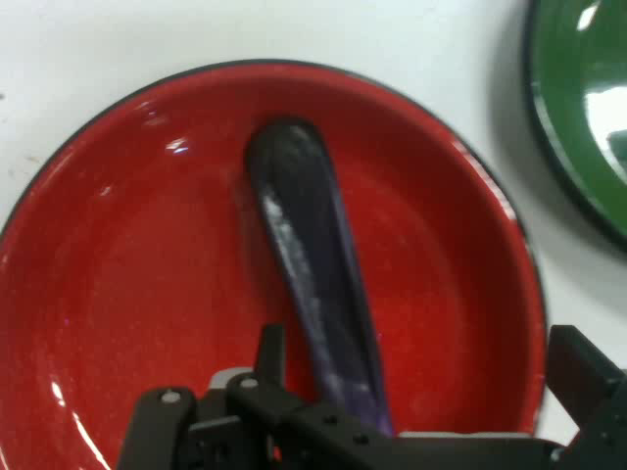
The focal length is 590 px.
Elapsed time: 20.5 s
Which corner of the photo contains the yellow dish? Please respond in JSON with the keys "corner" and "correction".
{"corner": "upper right", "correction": "The dish in that corner is green, not yellow."}
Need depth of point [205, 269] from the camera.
Somewhere near 28.8 cm.
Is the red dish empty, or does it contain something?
The red dish is not empty, as it contains a single item.
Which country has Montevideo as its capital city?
Montevideo is the capital city of Uruguay.
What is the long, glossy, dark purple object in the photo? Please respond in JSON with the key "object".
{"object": "eggplant"}
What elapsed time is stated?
20.5 seconds
